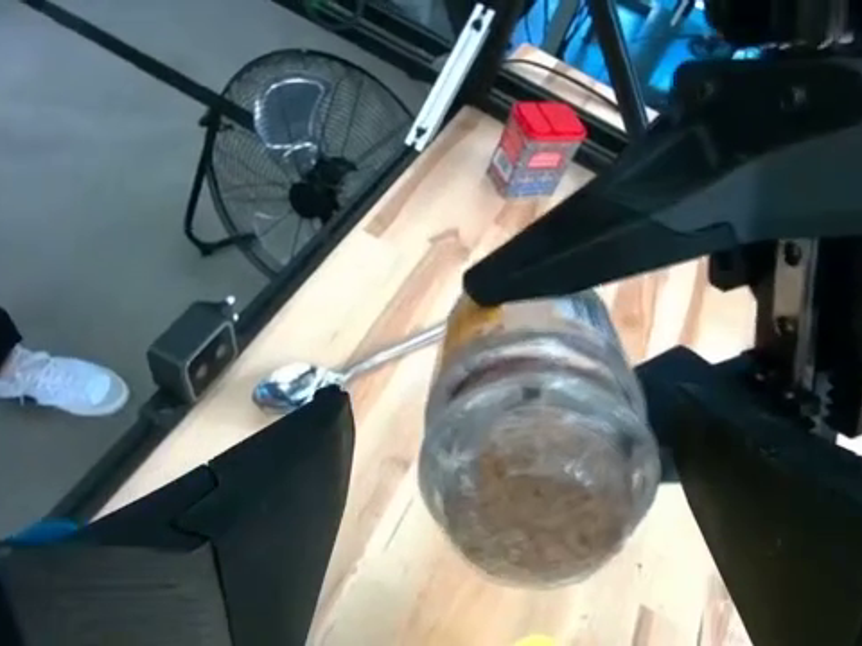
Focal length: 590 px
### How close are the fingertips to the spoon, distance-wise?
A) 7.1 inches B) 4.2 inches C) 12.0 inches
C

